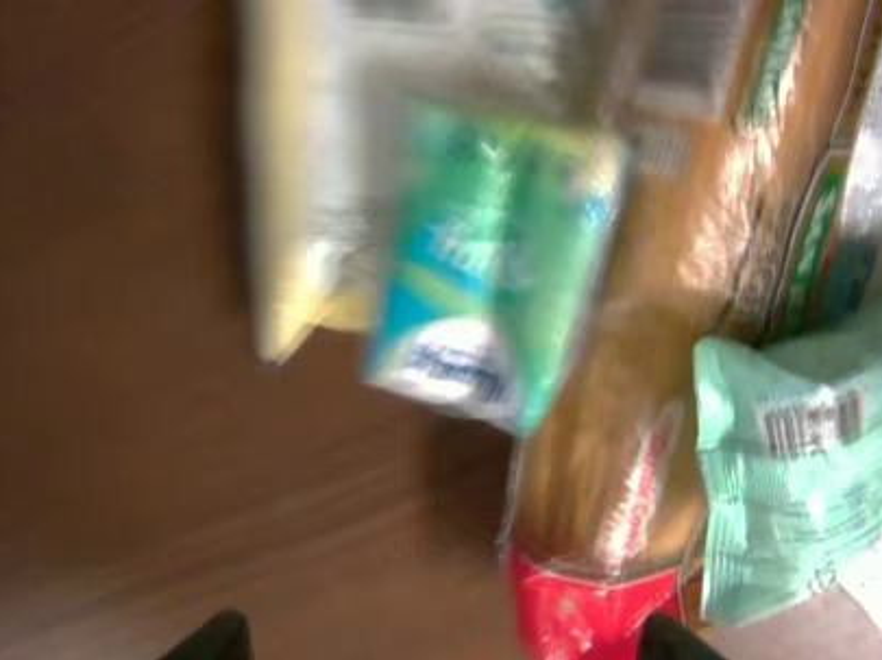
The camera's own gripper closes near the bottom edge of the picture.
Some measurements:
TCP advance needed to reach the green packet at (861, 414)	3 in
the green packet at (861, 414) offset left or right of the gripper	Right: 4 in
